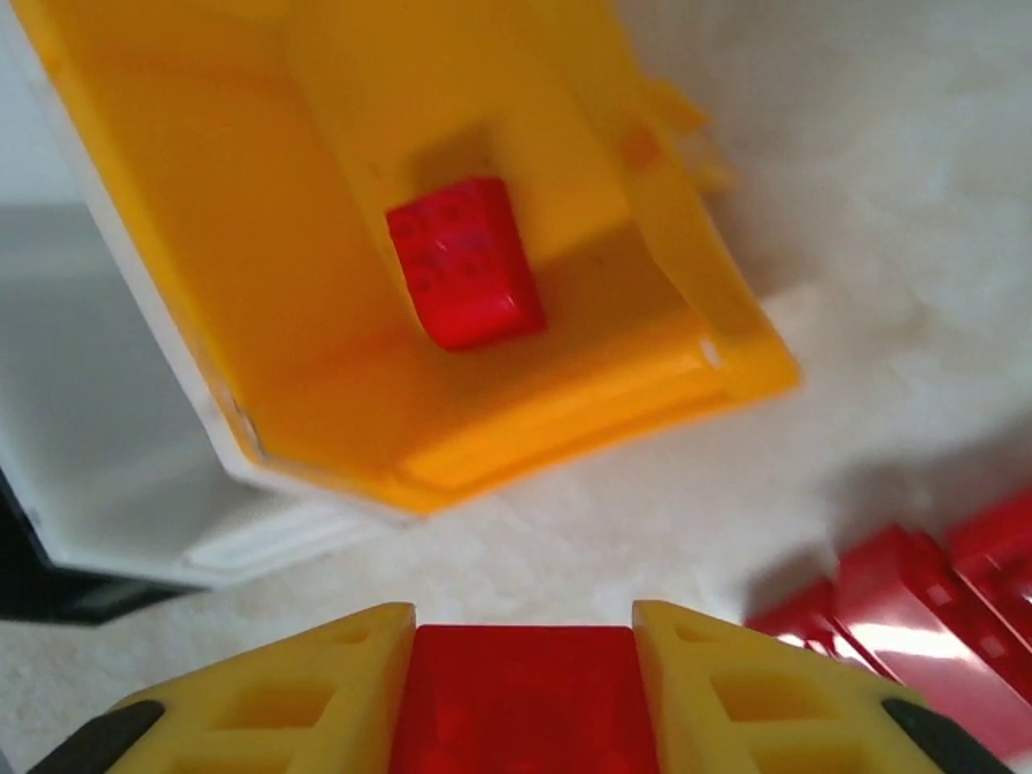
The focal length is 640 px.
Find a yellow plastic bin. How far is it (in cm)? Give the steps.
Pixel: (194, 244)
Endpoints: (133, 288), (683, 97)
Apparent size = sqrt((683 - 133)^2 + (288 - 97)^2) = 582 px
Actual size: about 14.7 cm
Distance from the camera = focal length * actual size / apparent size = 640 * 14.7 / 582 = 16.2 cm
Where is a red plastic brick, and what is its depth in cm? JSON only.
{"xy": [523, 723], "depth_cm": 7.4}
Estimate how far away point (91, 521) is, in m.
0.235
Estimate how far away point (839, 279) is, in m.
0.161
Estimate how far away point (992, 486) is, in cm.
15.8
